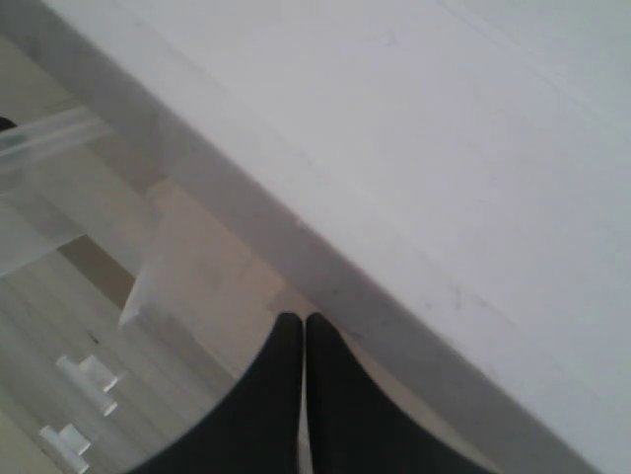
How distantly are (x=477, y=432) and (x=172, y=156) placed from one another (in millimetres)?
83

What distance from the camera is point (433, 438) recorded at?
68 mm

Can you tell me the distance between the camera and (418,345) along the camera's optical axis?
9.5 cm

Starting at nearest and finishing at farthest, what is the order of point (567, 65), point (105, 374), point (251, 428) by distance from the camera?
1. point (251, 428)
2. point (105, 374)
3. point (567, 65)

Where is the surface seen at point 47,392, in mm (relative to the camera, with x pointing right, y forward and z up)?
(-117, 216, -77)

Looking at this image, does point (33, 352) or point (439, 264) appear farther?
point (33, 352)

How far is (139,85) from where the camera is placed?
9.9cm

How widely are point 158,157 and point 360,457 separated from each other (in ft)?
0.233

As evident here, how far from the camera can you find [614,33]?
25.8 centimetres

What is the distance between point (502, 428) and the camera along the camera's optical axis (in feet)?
0.313

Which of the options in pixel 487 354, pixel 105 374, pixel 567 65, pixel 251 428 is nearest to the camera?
pixel 251 428

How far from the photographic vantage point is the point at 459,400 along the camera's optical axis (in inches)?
3.79

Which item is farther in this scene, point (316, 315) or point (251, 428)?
point (316, 315)

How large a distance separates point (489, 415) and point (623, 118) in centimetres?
23.2

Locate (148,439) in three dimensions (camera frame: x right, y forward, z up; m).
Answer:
(-0.067, 0.198, -0.090)

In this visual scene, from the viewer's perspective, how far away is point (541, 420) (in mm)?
95

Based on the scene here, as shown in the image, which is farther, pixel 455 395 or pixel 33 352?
pixel 33 352

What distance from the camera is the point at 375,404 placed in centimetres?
7.7

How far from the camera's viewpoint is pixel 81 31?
101 millimetres

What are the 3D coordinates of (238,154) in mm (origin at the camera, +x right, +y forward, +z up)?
(-15, 98, 13)

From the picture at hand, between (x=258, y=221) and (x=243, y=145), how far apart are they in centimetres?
1.6

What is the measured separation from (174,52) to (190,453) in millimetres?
83

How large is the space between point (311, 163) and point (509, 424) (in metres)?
0.065
